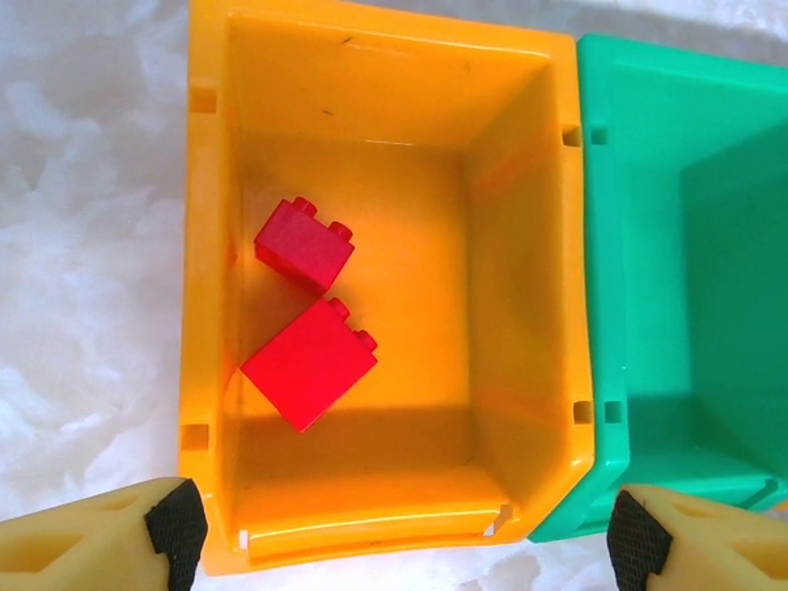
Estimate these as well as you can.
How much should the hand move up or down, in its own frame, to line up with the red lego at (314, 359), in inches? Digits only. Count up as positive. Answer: -0.9
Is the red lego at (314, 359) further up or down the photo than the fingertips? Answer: up
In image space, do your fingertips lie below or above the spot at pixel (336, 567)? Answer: above
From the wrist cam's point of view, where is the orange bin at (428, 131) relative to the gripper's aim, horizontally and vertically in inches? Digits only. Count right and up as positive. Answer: [0.4, 1.9]
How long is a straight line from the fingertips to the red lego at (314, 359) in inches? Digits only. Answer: 3.9
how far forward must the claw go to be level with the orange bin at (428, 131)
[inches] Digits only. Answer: 6.3
